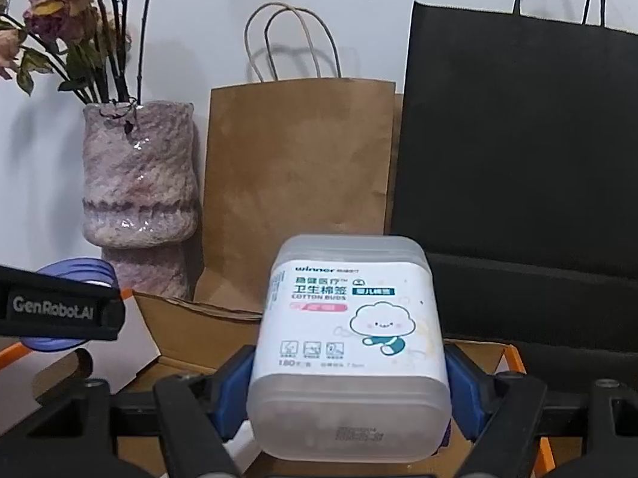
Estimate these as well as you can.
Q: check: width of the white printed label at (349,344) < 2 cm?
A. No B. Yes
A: A
